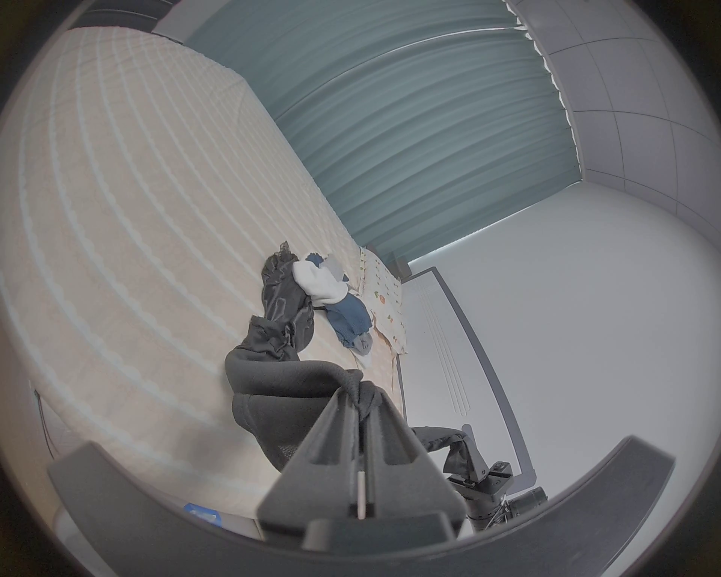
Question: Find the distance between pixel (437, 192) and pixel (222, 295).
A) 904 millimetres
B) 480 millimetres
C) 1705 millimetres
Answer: C) 1705 millimetres

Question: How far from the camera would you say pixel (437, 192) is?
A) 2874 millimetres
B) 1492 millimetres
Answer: B) 1492 millimetres

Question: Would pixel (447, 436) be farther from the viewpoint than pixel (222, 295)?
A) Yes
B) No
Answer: B) No

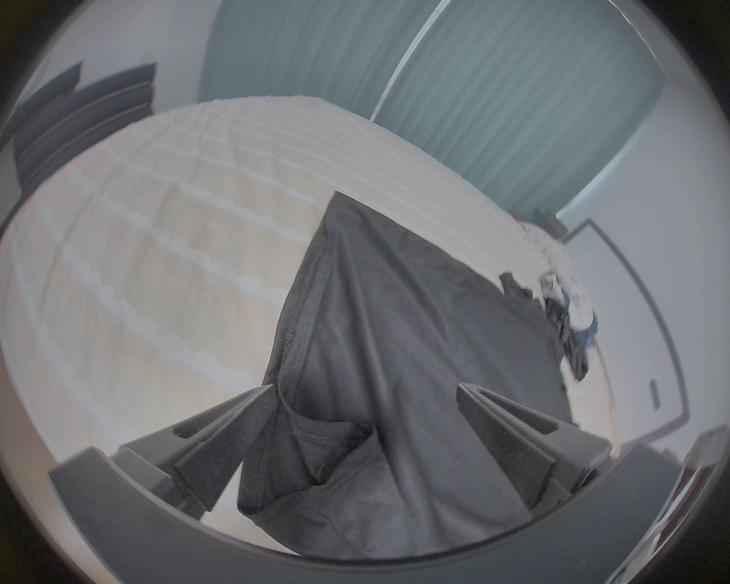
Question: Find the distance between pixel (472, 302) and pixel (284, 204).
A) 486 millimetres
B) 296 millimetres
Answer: B) 296 millimetres

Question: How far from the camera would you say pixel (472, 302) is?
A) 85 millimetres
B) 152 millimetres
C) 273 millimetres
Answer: C) 273 millimetres

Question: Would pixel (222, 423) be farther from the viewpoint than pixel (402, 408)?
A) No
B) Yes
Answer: A) No

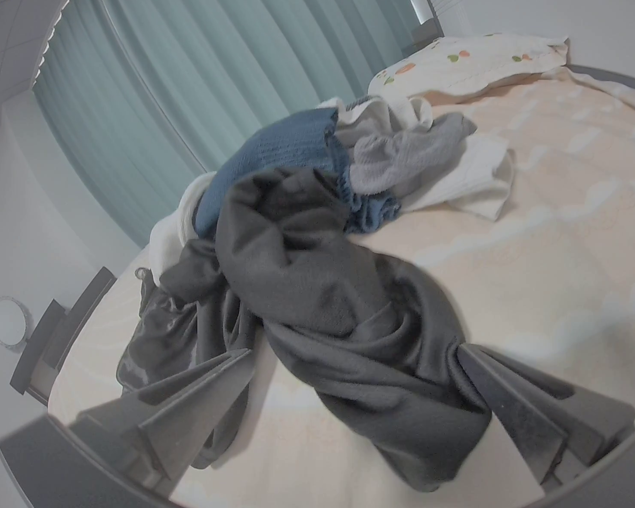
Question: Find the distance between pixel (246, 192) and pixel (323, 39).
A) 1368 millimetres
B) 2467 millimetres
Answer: A) 1368 millimetres

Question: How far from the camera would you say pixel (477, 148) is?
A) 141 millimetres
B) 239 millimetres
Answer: A) 141 millimetres

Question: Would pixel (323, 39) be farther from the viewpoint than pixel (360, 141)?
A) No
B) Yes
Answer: B) Yes

